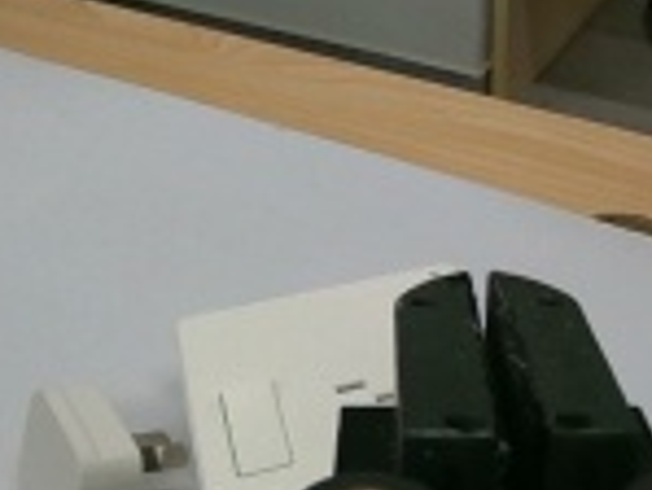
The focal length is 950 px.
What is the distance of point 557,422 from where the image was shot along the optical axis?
75 millimetres

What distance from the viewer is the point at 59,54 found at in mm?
520

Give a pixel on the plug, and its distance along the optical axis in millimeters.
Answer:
(72,465), 222 millimeters

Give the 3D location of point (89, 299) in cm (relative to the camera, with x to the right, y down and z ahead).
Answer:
(-7.8, 1.9, 32.3)

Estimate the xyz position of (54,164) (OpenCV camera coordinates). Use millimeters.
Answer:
(-108, -32, 394)

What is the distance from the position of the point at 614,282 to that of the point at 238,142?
0.546 feet

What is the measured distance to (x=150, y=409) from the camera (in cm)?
28.0

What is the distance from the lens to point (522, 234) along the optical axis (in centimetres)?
33.3

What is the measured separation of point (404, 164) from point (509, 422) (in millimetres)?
295

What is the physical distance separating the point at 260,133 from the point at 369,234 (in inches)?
3.34

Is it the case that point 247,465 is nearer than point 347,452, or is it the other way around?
point 347,452

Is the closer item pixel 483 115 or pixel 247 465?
pixel 247 465

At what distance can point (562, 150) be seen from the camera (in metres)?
0.409

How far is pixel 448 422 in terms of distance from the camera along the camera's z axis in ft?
0.252

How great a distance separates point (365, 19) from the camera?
5.180 feet

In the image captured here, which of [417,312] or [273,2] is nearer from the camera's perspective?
[417,312]

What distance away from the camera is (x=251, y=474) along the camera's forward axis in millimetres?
226

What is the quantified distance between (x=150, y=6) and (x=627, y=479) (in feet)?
5.946
